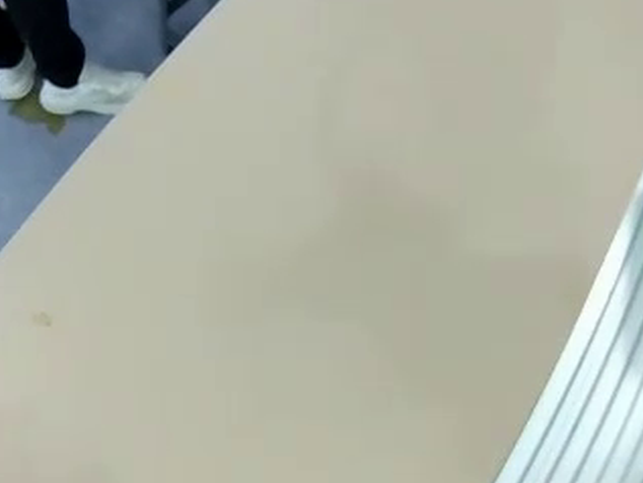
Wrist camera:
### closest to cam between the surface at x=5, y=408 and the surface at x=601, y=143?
the surface at x=5, y=408

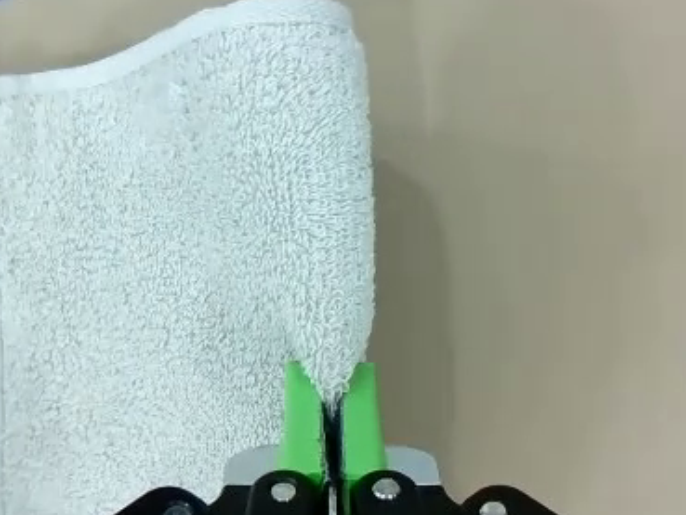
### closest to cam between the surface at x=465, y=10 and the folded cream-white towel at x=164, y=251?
the folded cream-white towel at x=164, y=251

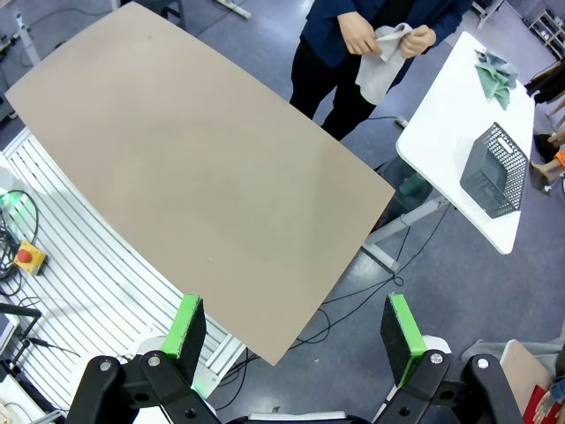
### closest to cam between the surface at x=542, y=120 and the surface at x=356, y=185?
the surface at x=356, y=185

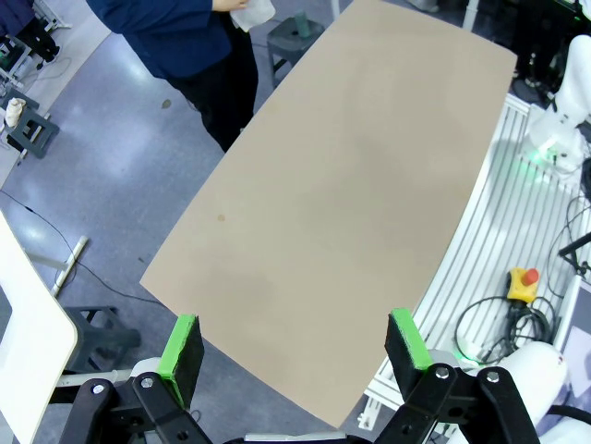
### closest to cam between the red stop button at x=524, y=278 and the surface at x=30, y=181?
the red stop button at x=524, y=278

